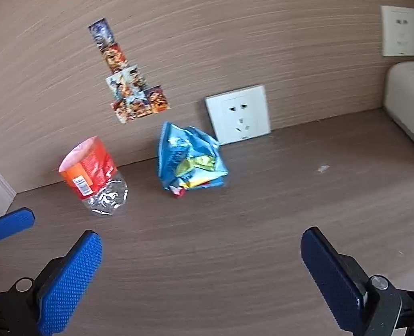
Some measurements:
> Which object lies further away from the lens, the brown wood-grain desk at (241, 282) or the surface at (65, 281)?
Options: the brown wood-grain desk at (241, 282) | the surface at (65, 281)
the brown wood-grain desk at (241, 282)
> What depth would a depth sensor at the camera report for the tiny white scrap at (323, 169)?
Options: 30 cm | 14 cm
30 cm
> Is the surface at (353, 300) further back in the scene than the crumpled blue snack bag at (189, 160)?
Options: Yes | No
No
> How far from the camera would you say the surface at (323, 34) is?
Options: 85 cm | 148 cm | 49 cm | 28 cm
28 cm
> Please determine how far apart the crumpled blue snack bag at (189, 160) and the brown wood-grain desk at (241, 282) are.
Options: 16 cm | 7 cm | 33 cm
16 cm
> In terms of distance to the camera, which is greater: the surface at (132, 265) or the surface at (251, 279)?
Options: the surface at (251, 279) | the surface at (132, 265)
the surface at (132, 265)
